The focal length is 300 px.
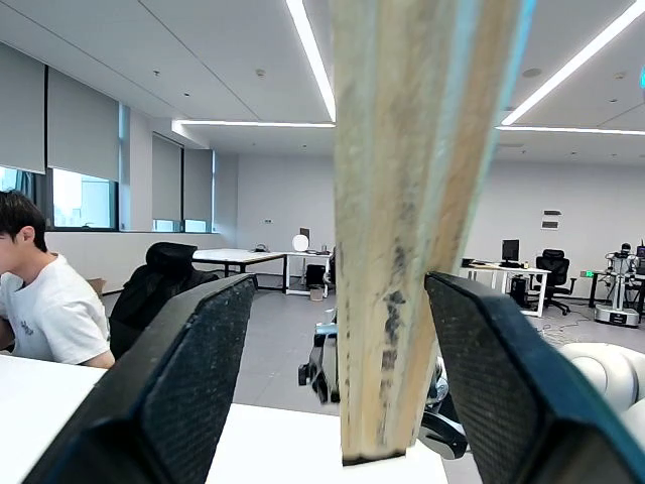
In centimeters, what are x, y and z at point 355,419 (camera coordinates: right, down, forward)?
(1.1, 7.1, 13.6)

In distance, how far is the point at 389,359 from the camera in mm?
117

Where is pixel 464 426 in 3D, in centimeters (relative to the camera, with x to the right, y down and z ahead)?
(3.3, 4.1, 7.7)

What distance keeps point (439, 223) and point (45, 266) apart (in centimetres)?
114.4

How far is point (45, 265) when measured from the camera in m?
0.88

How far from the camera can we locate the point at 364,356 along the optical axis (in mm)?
118

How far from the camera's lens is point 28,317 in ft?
2.72

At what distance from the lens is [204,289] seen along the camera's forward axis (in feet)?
0.25

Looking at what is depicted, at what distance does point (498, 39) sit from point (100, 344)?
1087mm

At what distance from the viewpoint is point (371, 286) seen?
4.11 inches

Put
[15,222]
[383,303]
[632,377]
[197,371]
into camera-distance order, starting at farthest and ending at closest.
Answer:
[15,222], [632,377], [383,303], [197,371]

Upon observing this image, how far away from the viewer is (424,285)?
100 millimetres

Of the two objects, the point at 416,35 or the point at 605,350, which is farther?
the point at 605,350

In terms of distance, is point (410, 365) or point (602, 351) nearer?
point (410, 365)

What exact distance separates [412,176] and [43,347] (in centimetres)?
113.7

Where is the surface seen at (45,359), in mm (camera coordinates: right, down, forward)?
(-791, 273, 842)

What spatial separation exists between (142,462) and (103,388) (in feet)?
0.05

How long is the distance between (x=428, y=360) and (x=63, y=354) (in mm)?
1053

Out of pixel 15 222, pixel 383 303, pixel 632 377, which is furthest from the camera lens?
pixel 15 222

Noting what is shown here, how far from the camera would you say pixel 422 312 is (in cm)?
10.7

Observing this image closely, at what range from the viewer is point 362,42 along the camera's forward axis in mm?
74

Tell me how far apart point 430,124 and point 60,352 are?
109.1 centimetres
